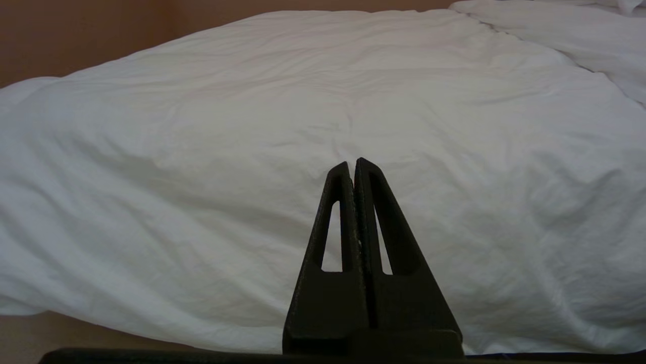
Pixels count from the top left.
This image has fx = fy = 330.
Seen from the camera, of the surface at column 35, row 268 and the surface at column 488, row 17 the further one is the surface at column 488, row 17.
The distance separating the surface at column 121, row 215 and the surface at column 546, row 84 is roughly 727 mm.
From the viewpoint of this photo, the surface at column 56, row 97 is 571 mm away.
For the surface at column 546, row 84 versus the surface at column 277, row 308, closer to the camera is the surface at column 277, row 308.
The surface at column 308, row 188 sits 460 mm from the camera.
